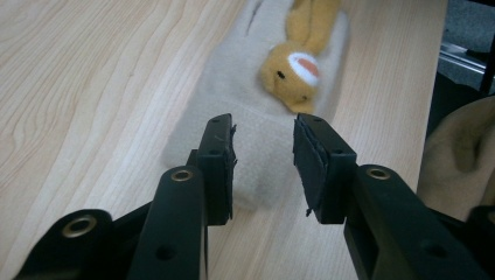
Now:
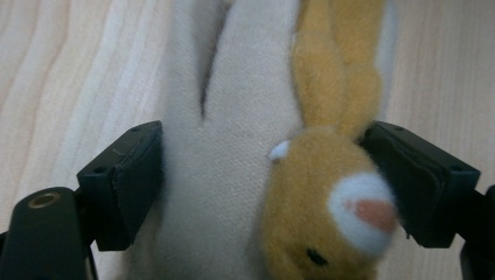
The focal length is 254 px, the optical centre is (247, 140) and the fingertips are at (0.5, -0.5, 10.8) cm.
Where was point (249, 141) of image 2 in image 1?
[263, 43]
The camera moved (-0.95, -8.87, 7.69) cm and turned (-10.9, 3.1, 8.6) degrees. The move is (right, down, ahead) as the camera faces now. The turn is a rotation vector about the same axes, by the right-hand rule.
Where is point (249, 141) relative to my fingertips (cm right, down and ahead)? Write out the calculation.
Match in image 1: (263, 43)
Lens distortion: small
With the camera's turn undone = (263, 43) rotated by (10.9, -3.1, -8.6) degrees = (230, -18)
Parallax in y = -18 - 141 = -159 px
Pixels from centre = -18 - 140 = -158 px
Depth = (focal length · move down - pixels from centre · move ahead) / parallax = (254 · (-8.87) - (-158) · 7.69) / (-159) = (-2252.98 - (-1215.02)) / (-159) = -1037.96 / (-159) = 6.5 cm
Right of the camera = (x - centre x) · depth / focal length = (249 - 247) · 6.5 / 254 = 0.1 cm
Down from the camera = (y - centre y) · depth / focal length = (141 - 140) · 6.5 / 254 = 0.0 cm
Offset = (right, down, depth) - fingertips = (0.1, 0.0, 6.5) - (0.5, -0.5, 10.8) = (-0.4, 0.5, -4.3) cm
Is that point where the fingertips would close? maybe
